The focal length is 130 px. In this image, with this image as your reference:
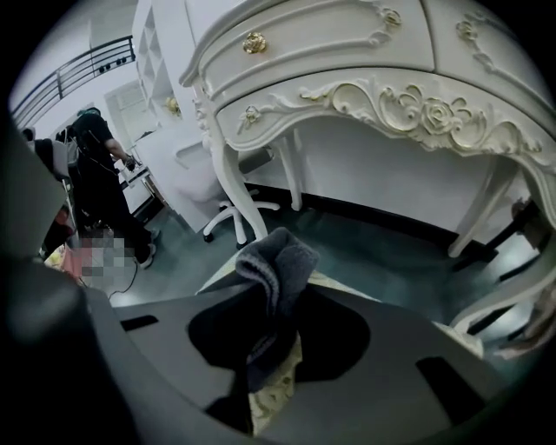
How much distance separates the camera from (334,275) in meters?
0.549

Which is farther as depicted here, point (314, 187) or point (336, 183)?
point (314, 187)

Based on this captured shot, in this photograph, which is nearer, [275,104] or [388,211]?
[275,104]

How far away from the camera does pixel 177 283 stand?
0.660 metres

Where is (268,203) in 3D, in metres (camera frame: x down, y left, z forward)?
(-0.100, 0.084, 0.867)

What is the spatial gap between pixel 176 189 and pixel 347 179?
88.8 centimetres

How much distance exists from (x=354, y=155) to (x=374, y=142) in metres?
0.107

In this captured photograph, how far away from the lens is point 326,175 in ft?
2.199

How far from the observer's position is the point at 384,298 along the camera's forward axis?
1.354 ft

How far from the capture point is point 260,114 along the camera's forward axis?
177mm

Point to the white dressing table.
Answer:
(347, 78)

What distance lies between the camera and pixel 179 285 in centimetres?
65.1

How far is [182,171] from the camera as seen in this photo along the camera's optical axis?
28.16 inches

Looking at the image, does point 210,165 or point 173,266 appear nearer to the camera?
point 210,165

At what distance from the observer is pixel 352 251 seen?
60.0 cm

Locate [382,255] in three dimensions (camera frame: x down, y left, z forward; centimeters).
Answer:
(17.7, -49.4, 53.6)

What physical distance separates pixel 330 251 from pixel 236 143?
2.010 ft

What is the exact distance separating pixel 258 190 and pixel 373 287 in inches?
39.08
